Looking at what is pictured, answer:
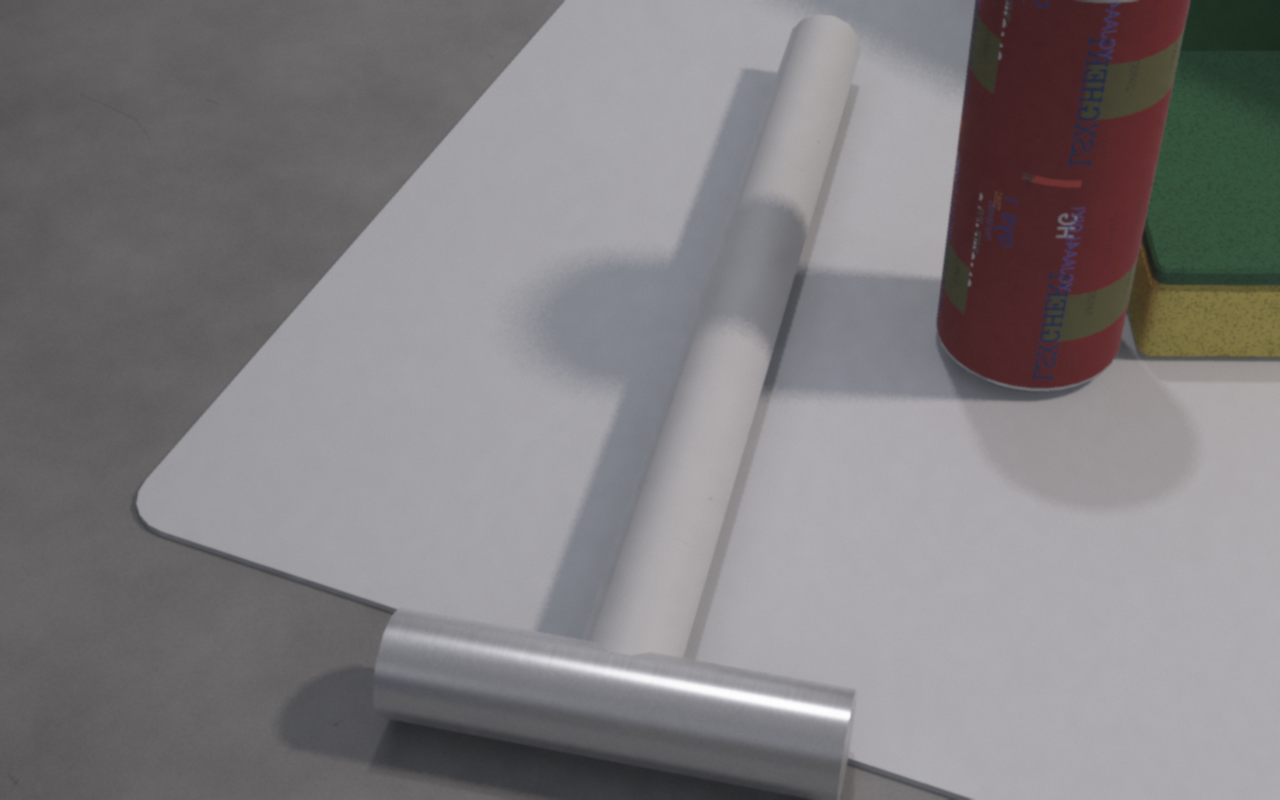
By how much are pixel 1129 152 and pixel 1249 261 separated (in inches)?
2.72

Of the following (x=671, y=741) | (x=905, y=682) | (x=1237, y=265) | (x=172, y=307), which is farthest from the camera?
(x=172, y=307)

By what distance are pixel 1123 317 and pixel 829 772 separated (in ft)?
0.602

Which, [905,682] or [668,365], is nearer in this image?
[905,682]

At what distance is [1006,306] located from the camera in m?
0.546

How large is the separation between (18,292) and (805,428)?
0.244 m

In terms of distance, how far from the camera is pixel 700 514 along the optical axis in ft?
1.645

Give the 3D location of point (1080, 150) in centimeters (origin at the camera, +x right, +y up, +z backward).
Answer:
(11.2, 6.4, -50.8)

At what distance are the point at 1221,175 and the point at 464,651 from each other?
277 mm

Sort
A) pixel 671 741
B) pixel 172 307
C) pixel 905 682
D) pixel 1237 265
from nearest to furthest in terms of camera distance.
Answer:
pixel 671 741 < pixel 905 682 < pixel 1237 265 < pixel 172 307

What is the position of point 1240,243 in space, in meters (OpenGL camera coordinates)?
(0.170, 0.044, -0.565)

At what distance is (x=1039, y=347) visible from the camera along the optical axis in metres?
0.552

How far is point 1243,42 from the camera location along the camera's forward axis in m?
0.670

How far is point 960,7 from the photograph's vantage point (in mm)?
724

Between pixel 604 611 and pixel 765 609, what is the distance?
5.1 cm

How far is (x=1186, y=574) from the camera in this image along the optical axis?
0.516m

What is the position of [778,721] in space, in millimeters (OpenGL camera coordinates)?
(31, -72, -449)

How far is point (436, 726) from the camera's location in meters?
0.470

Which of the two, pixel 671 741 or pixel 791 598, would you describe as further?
pixel 791 598

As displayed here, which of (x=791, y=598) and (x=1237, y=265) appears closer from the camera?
(x=791, y=598)

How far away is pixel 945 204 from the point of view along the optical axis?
2.085 ft

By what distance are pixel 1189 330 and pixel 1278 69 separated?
114 millimetres

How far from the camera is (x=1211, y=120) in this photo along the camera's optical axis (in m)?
0.611
